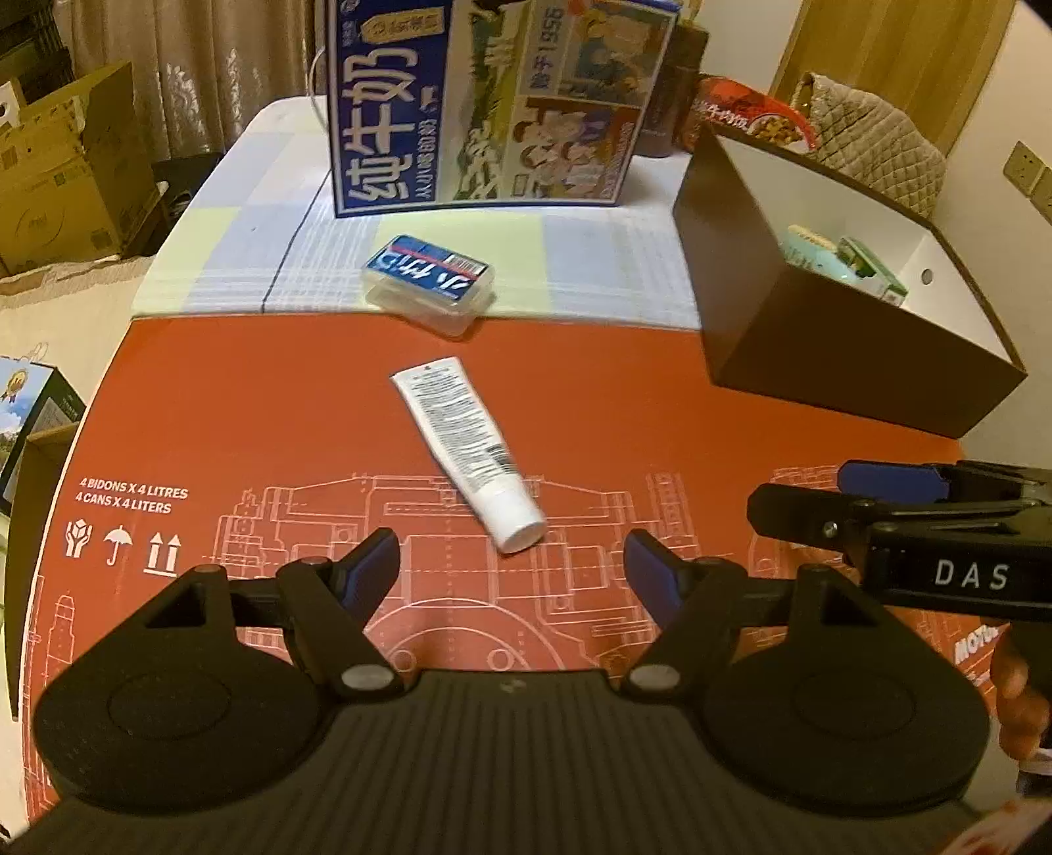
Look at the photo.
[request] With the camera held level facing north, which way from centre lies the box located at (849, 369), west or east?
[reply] east
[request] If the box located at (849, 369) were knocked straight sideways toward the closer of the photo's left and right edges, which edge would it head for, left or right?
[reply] right
